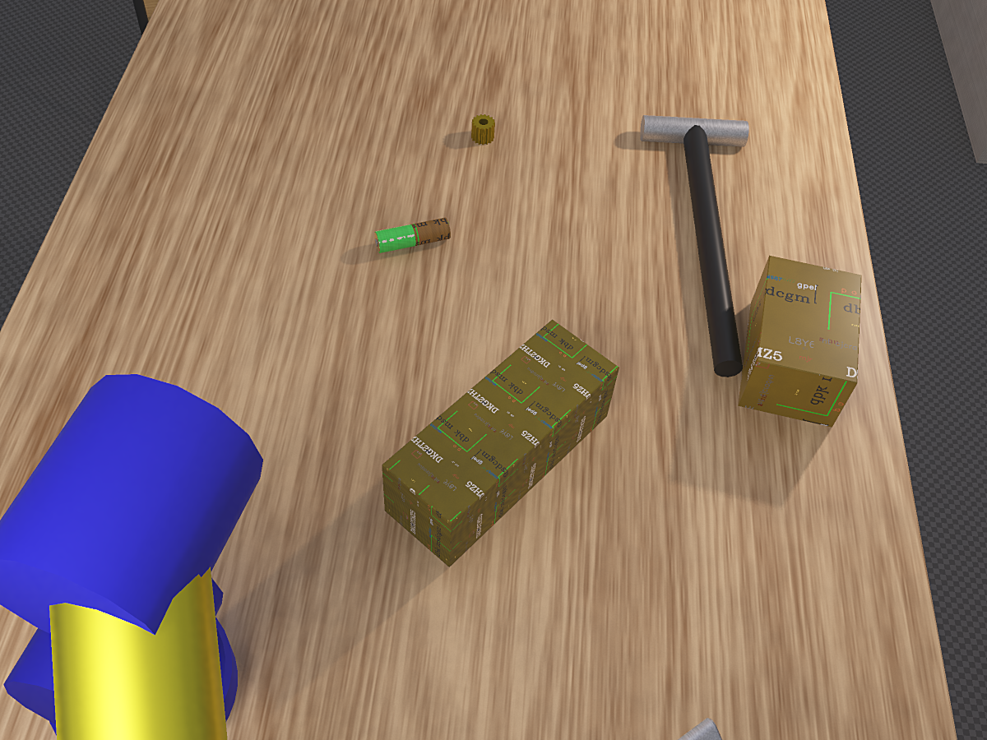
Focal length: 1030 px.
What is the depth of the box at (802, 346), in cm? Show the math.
Real size ≈ 13.8 cm
Opposite edges: (788, 417), (820, 266)
Apparent size = √((820 − 788)² + (417 − 266)²) = 154 px
Distance = focal length × real size / apparent size = 1030 × 13.8 / 154 = 92.3 cm
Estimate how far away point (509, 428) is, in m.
0.789
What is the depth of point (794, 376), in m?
0.854
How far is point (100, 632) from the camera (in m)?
0.442
